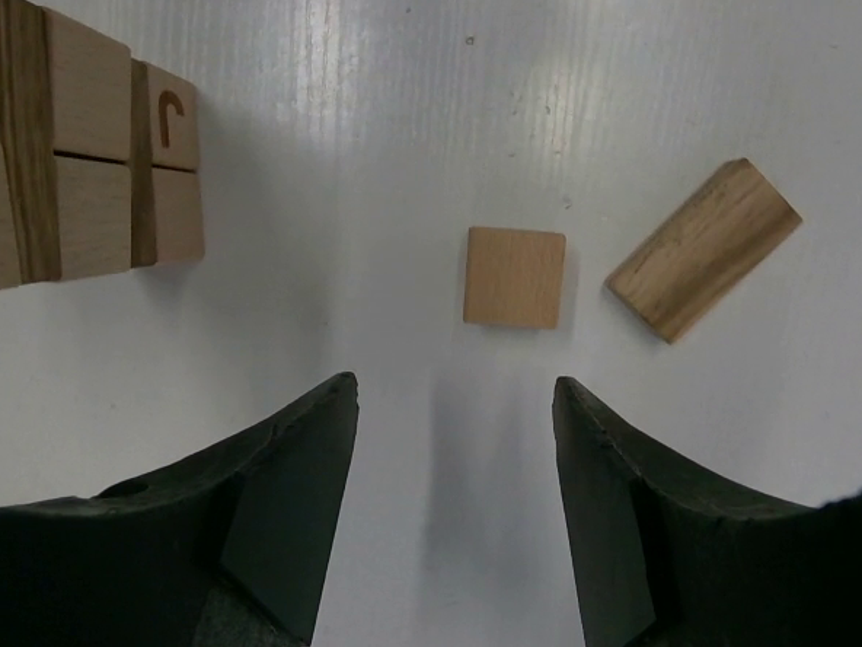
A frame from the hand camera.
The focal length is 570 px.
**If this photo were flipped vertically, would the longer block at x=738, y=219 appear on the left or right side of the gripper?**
Right.

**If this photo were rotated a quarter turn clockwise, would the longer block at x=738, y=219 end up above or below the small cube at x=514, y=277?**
Below.

